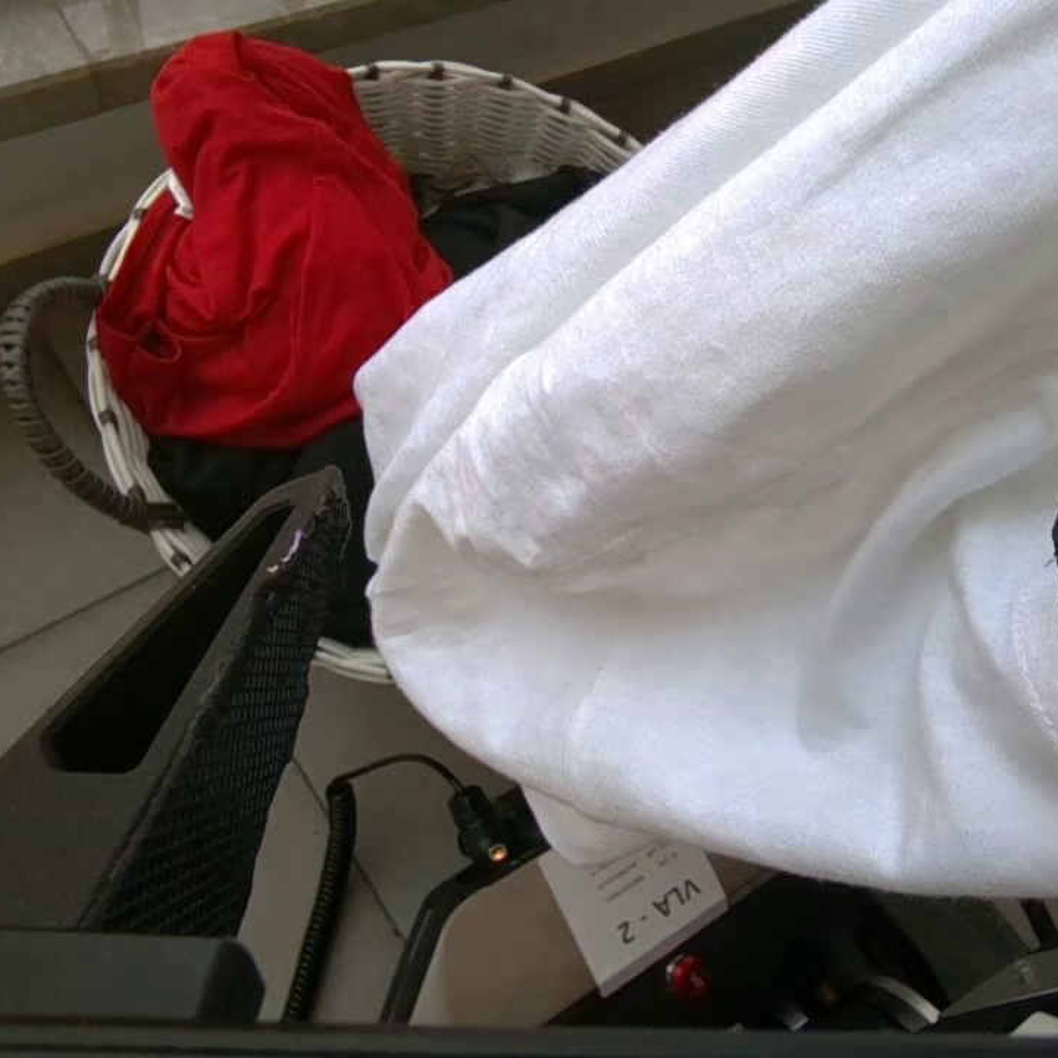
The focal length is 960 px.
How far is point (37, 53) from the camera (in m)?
0.538
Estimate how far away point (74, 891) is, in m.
0.066
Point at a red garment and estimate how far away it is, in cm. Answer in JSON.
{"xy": [262, 291], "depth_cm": 47.3}
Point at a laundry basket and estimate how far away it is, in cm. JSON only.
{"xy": [472, 127], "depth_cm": 60.7}
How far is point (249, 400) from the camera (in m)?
0.491
